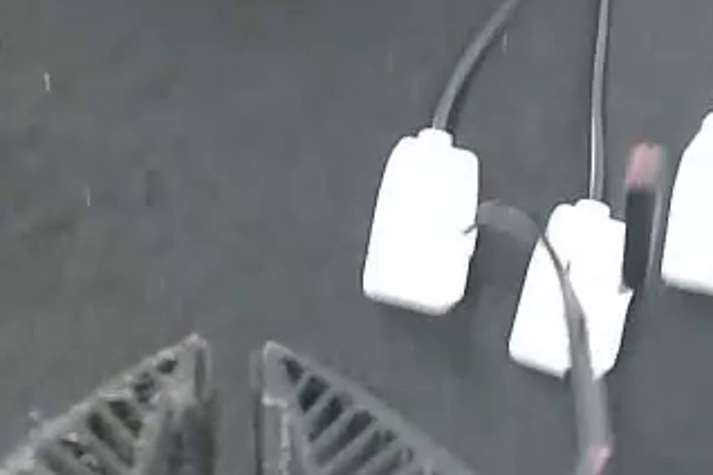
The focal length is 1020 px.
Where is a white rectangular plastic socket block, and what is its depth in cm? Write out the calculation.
Location: (424, 238)
Edge pixels: (408, 307), (444, 132)
Size in the image = √((444 - 408)² + (307 - 132)²) = 179 px
Physical size ≈ 6.0 cm
Distance = focal length × physical size / size in the image = 1020 × 6.0 / 179 = 34.2 cm
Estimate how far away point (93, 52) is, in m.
0.333
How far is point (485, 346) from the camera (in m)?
0.314
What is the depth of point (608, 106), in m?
0.350
